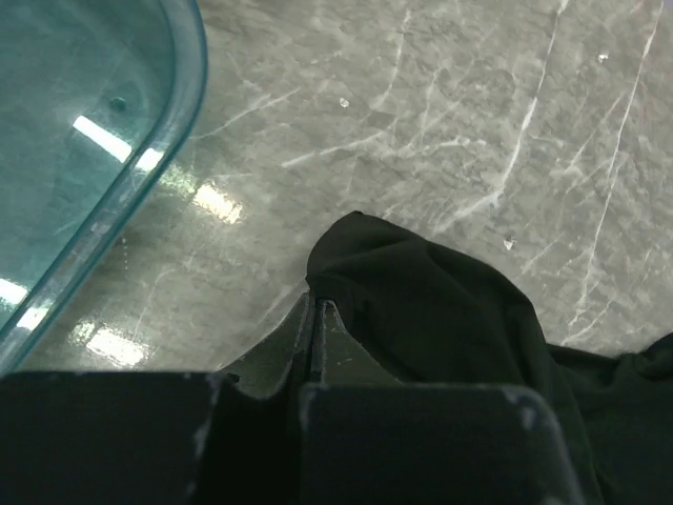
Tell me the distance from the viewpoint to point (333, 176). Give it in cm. Approx. 30.0 cm
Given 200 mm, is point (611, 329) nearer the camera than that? No
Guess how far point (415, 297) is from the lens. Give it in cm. Approx. 30.0 cm
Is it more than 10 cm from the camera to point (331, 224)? Yes
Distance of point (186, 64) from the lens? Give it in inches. Approx. 7.6 in
